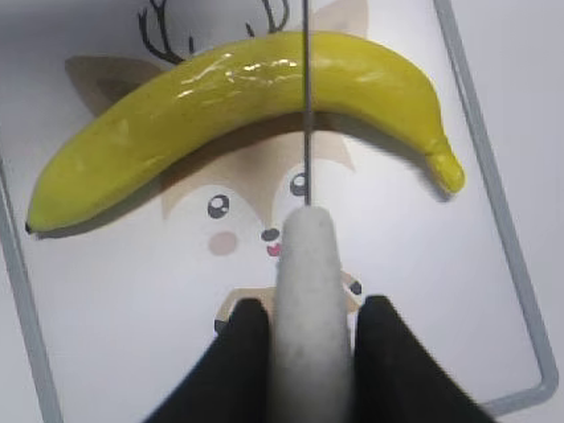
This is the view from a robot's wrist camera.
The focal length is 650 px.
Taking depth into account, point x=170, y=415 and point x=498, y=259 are 0.232m apart.
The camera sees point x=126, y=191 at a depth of 0.272m.
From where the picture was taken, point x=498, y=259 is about 0.286m away.
